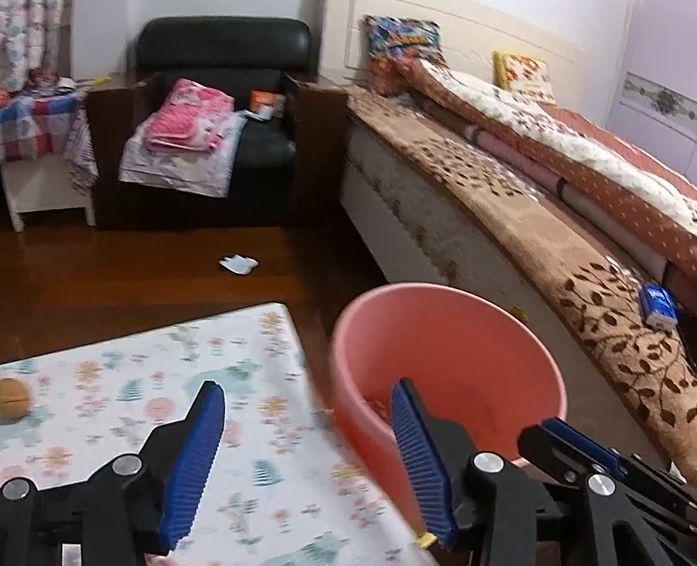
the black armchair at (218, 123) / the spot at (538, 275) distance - 1.098 metres.
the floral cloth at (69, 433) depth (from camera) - 0.235 metres.
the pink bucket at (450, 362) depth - 0.454 metres.
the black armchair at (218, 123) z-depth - 1.211 metres.
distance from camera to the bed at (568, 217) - 0.731 metres.
